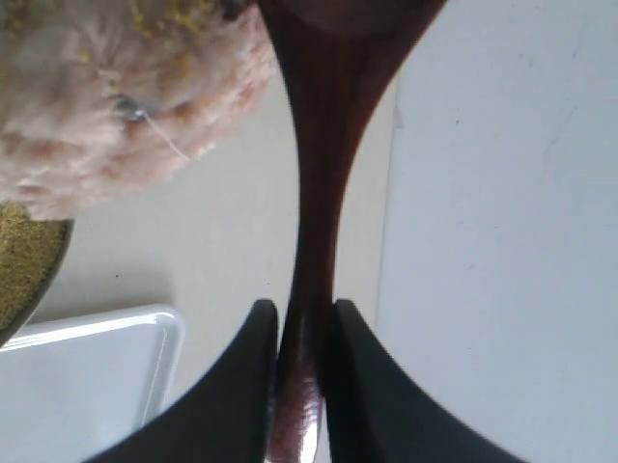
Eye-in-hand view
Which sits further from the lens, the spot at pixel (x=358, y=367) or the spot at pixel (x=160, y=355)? The spot at pixel (x=160, y=355).
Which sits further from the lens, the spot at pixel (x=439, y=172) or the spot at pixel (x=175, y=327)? The spot at pixel (x=439, y=172).
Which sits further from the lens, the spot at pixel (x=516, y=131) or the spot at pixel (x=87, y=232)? The spot at pixel (x=516, y=131).
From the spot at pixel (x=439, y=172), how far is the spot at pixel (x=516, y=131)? 3.5 inches.
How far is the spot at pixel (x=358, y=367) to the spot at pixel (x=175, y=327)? 11.9 inches.
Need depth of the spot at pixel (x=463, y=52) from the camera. 16.0 inches.
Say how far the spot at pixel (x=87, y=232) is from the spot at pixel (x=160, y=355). 4.9 inches.
